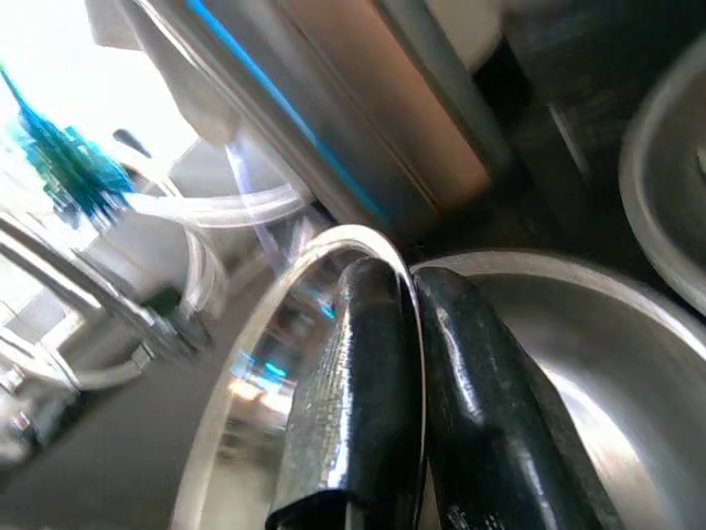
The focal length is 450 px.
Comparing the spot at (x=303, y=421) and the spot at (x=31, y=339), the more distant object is the spot at (x=31, y=339).
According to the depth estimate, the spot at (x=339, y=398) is 59 mm from the camera.
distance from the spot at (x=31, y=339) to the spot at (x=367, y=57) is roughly 497 mm
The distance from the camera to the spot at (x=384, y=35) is 195 mm.
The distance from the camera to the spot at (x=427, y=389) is 65 mm.
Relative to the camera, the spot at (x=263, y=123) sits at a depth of 226 mm.
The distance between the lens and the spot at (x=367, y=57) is 199 mm.
